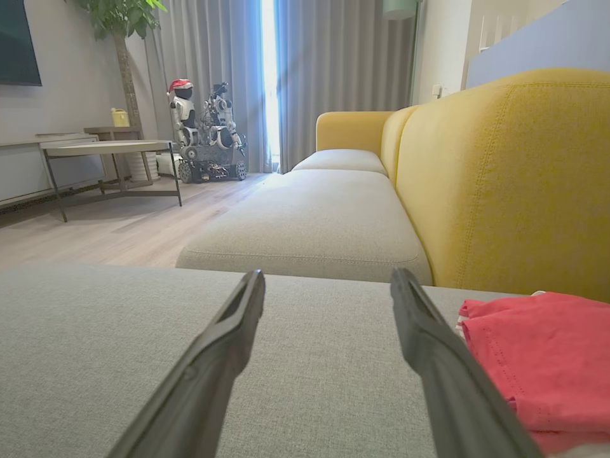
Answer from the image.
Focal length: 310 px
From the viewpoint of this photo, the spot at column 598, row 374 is 18.7 cm away.
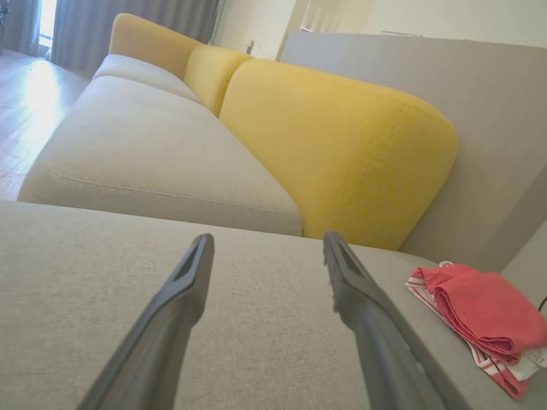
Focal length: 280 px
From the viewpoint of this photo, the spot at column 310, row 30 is 169.8 cm away.
